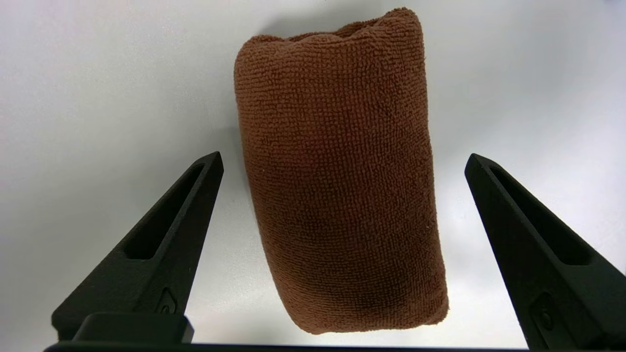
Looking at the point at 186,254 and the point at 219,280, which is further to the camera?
the point at 219,280

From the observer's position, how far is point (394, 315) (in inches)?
4.69

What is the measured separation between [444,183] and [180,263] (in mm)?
147

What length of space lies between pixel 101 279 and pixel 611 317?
104 mm

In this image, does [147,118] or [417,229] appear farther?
[147,118]

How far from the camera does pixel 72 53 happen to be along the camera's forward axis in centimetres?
12.4

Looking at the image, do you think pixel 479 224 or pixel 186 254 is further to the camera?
pixel 479 224

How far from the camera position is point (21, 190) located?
0.135m

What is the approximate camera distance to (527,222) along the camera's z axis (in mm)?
83

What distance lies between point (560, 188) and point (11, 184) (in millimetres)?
291

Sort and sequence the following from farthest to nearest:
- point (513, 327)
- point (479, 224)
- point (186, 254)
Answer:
point (513, 327)
point (479, 224)
point (186, 254)

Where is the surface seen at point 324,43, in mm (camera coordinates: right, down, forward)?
(2, -40, 94)

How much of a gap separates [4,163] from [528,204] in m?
0.195

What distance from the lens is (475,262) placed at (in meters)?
0.203

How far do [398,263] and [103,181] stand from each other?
13.1 cm

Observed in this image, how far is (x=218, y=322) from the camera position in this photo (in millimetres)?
175

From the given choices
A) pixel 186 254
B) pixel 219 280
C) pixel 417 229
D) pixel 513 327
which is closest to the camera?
pixel 186 254

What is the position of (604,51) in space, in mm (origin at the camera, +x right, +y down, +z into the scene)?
(161, -71, 176)

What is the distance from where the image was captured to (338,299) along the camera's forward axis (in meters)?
0.118

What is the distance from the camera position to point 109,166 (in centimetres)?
14.0

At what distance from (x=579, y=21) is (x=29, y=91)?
0.262m

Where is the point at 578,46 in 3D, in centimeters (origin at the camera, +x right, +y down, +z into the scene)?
(14.3, -7.2, 17.2)

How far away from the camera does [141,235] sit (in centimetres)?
8.1
